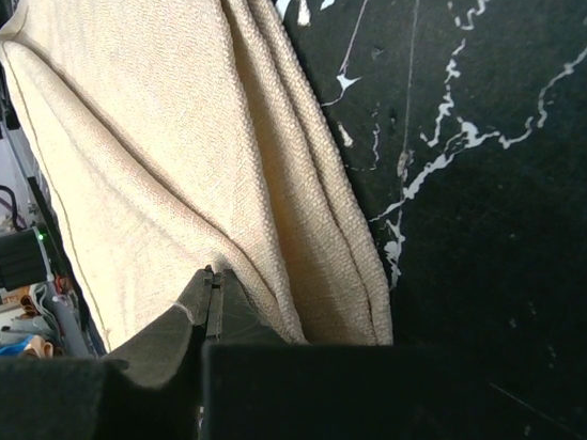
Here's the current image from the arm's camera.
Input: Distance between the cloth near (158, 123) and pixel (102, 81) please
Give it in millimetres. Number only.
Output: 59
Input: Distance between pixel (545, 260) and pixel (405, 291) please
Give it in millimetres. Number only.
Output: 28
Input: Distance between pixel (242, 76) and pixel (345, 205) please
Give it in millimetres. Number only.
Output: 41
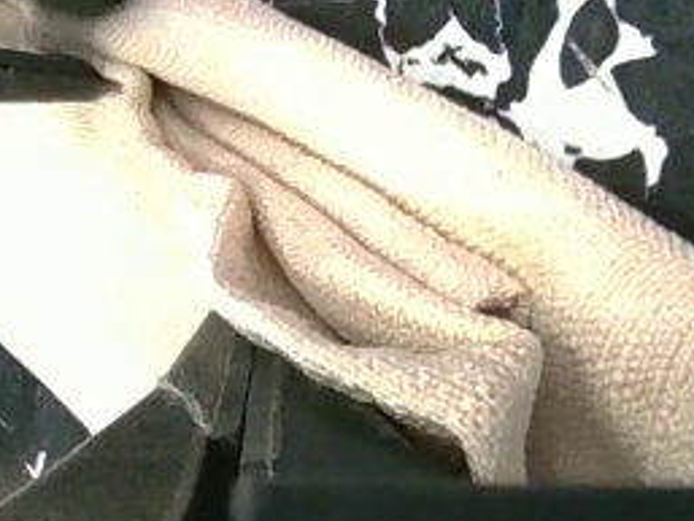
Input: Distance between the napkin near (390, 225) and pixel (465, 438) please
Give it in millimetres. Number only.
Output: 30
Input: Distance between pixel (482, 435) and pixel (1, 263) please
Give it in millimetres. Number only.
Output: 111
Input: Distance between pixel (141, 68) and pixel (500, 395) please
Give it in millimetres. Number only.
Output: 78
